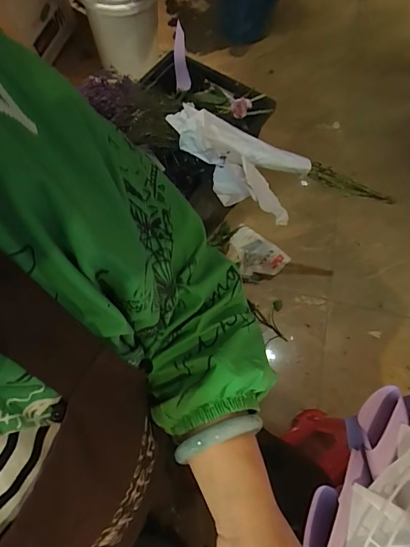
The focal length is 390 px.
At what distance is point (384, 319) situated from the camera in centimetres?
124.7

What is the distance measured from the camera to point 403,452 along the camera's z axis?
1.309ft

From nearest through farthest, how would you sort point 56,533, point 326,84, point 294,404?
point 56,533 < point 294,404 < point 326,84

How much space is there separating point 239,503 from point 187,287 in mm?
150

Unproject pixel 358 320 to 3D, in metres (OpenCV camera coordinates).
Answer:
(0.491, 0.150, 1.244)

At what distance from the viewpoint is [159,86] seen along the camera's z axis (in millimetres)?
1027

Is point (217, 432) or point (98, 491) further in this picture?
point (217, 432)

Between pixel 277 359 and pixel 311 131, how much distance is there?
877mm

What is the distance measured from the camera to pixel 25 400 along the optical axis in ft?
0.59

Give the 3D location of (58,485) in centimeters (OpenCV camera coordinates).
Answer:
(-7.4, 10.6, 19.5)

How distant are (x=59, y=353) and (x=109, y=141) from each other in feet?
0.36

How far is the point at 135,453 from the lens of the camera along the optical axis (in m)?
0.26

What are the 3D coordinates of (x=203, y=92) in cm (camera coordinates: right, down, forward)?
(-0.4, -48.9, 104.7)

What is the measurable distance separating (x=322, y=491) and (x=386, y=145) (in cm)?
143.9

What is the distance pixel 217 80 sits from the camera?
1031 mm

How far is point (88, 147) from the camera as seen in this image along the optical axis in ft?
0.62

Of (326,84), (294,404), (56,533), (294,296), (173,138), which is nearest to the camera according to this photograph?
(56,533)

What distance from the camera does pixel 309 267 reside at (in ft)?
4.29

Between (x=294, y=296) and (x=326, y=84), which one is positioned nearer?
(x=294, y=296)

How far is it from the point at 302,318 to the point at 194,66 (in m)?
0.80

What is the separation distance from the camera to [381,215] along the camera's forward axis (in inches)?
55.03

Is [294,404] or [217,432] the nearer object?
[217,432]

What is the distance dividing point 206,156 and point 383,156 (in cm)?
94.6
